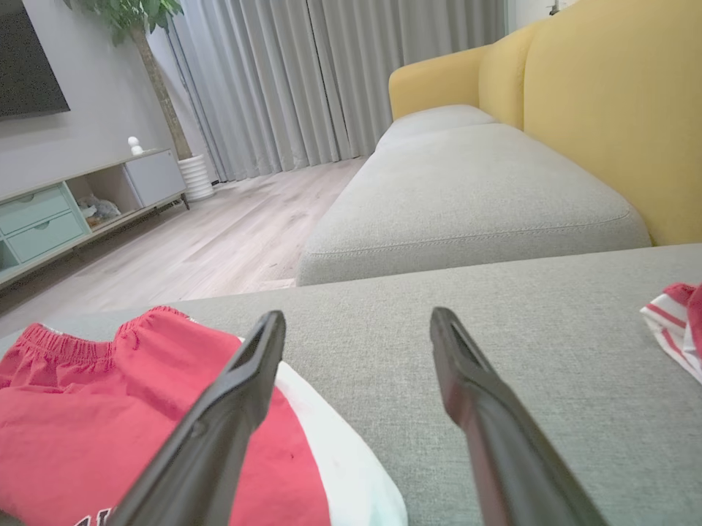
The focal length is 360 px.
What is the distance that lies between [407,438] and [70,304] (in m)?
1.934

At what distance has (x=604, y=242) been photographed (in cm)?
50.5

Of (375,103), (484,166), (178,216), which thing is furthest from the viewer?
(375,103)

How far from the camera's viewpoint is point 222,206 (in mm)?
2867

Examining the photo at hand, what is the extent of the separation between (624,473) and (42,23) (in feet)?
11.189

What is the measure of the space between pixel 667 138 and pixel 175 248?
6.938 feet

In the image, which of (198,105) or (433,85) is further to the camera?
(198,105)

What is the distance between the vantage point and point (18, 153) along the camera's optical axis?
2.097 m

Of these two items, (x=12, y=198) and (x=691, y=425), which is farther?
(x=12, y=198)

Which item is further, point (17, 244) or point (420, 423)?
point (17, 244)

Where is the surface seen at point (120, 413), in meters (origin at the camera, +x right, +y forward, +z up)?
(-0.135, 0.203, -0.088)

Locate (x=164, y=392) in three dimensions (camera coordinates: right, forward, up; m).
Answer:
(-0.118, 0.222, -0.082)

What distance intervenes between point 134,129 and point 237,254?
1962mm

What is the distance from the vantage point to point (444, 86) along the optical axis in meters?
2.552

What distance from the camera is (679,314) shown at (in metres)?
0.205

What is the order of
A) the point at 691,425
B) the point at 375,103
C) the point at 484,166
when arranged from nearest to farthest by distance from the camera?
the point at 691,425 < the point at 484,166 < the point at 375,103

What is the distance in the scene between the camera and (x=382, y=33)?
318.9 cm

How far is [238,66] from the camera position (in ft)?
11.480

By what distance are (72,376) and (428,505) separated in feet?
0.905

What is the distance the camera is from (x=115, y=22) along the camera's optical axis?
106.56 inches

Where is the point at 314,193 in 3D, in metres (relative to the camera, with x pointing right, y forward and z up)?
(-0.259, 2.577, 0.485)

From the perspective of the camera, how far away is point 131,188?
2.475 m

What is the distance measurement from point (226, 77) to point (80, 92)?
1.373 m
